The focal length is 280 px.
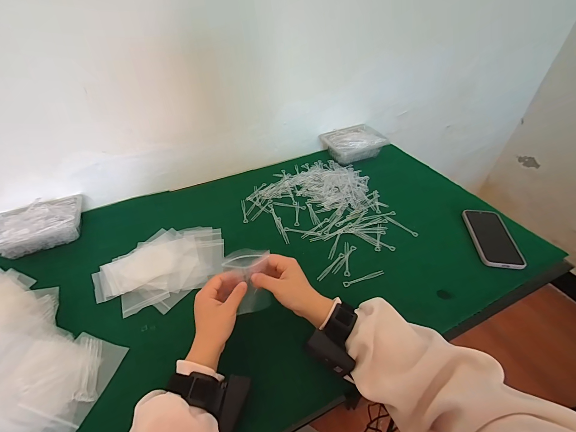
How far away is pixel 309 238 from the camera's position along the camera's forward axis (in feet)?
2.001

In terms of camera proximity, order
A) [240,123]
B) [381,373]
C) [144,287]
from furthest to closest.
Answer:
[240,123]
[144,287]
[381,373]

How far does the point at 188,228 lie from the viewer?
2.047 feet

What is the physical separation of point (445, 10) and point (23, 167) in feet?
4.774

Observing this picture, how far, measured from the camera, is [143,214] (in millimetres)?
641

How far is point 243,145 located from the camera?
0.778 meters

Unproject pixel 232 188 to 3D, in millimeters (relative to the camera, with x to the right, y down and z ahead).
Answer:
(-147, -73, 736)

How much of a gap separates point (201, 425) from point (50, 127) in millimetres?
689

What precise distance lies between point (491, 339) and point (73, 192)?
59.67 inches

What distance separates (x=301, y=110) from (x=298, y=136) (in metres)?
0.075

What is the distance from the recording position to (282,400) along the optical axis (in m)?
0.441

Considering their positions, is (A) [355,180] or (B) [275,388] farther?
(A) [355,180]

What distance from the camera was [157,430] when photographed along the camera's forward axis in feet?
0.972

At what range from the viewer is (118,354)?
1.423 feet

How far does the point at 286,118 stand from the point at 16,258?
0.719 meters

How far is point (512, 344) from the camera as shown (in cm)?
109.6

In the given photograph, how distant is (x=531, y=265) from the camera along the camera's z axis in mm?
531

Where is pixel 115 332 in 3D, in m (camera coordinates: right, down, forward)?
(-0.285, 0.192, 0.455)

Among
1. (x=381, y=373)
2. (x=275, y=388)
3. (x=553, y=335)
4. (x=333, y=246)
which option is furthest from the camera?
(x=553, y=335)

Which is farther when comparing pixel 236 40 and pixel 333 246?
pixel 236 40

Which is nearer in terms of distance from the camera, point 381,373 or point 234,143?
point 381,373

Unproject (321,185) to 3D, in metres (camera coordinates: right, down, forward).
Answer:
(0.089, -0.080, 0.734)

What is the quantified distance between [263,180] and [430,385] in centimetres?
58.5
